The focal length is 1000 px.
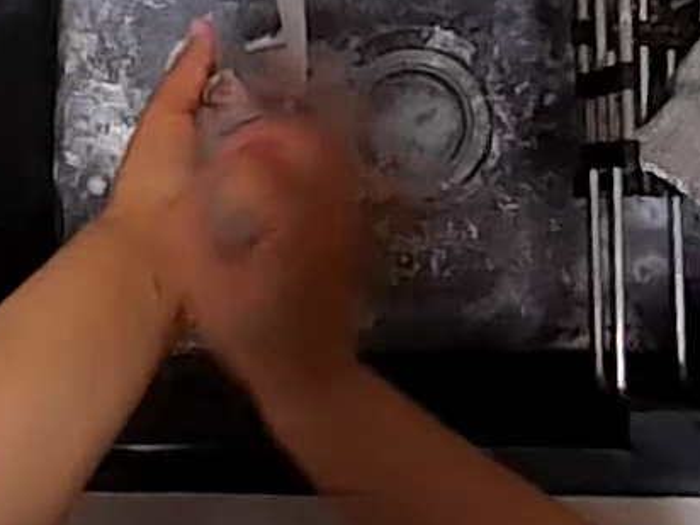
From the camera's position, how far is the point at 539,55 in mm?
732

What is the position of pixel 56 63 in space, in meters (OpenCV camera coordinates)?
(-0.214, -0.144, 0.695)

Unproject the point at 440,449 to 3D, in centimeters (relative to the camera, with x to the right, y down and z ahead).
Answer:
(3.2, 7.0, 40.5)

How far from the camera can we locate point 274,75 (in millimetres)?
488

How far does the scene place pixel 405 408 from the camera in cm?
41.8

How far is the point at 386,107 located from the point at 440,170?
0.198 ft

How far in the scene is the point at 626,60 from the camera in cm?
55.5

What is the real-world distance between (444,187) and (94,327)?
1.308 ft

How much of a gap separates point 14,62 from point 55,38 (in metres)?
0.04

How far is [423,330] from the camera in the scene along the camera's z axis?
741 mm

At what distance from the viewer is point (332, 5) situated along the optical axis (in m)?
0.73

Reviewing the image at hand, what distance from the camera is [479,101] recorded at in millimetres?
738

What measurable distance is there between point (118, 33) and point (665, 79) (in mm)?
365

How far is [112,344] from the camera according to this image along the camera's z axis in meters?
0.39

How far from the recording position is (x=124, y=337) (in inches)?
15.64

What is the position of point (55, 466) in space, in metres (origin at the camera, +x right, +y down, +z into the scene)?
(-0.110, 0.075, 0.368)
